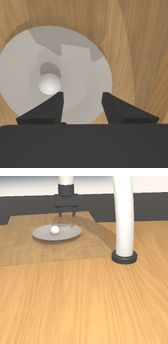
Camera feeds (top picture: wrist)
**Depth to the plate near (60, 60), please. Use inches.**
~6.3in

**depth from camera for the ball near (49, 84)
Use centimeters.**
~13.7cm

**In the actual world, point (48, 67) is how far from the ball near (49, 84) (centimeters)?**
~4.3cm

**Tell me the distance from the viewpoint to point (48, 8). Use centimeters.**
~13.1cm

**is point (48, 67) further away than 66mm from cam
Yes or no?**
yes

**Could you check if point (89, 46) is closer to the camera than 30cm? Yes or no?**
yes

